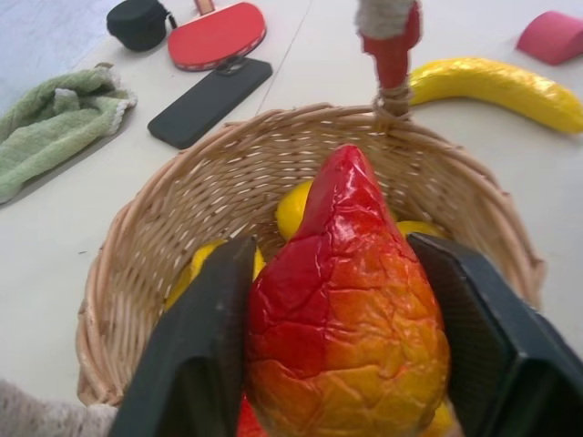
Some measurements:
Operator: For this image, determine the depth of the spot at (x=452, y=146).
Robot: about 19 cm
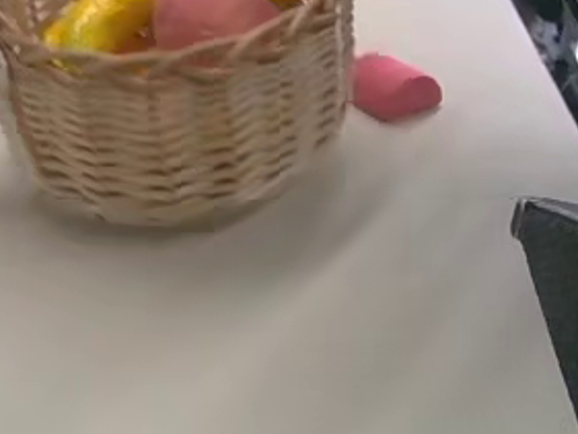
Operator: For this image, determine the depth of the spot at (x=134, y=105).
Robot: about 35 cm
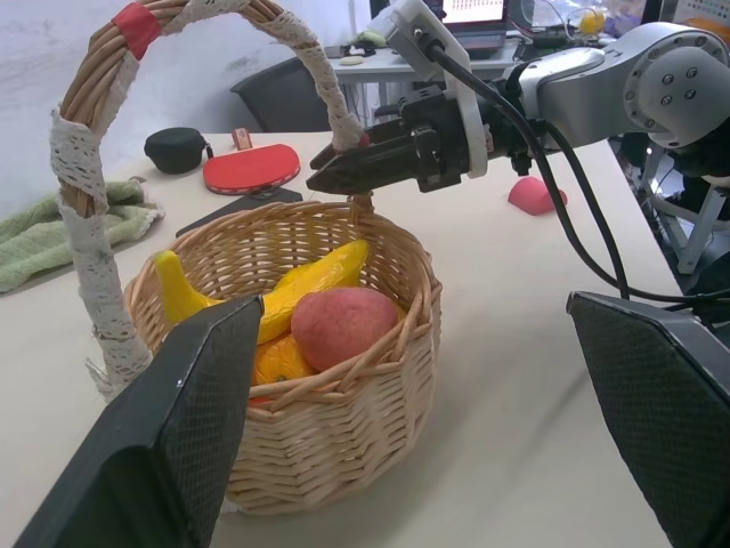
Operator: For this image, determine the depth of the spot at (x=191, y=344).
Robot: about 7 cm
